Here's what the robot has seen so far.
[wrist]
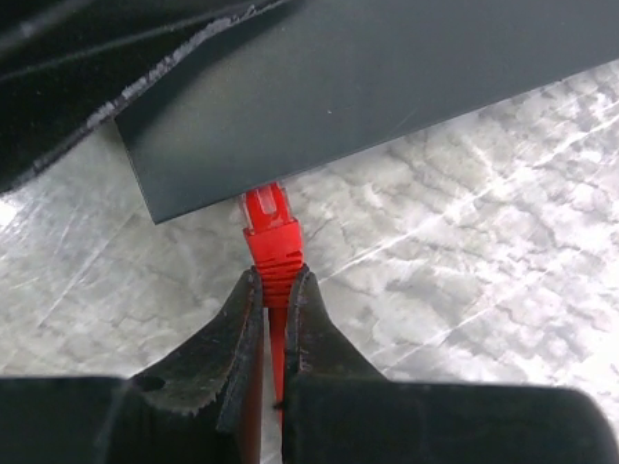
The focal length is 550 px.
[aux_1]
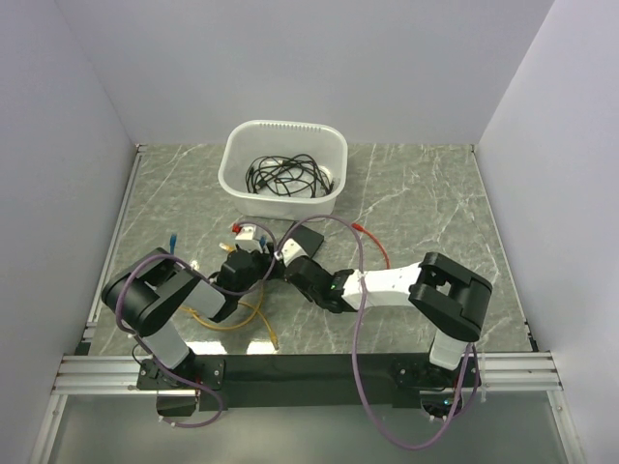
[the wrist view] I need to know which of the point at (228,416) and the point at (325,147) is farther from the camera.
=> The point at (325,147)
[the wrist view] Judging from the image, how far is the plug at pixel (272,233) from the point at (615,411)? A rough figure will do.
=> 149mm
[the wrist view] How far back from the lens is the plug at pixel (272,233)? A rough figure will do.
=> 132mm
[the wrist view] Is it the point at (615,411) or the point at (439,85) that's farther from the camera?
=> The point at (615,411)
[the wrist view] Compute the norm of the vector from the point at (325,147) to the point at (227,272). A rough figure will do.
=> 48mm
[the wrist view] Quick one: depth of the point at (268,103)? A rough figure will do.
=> 119mm
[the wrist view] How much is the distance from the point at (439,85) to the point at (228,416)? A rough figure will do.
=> 96mm
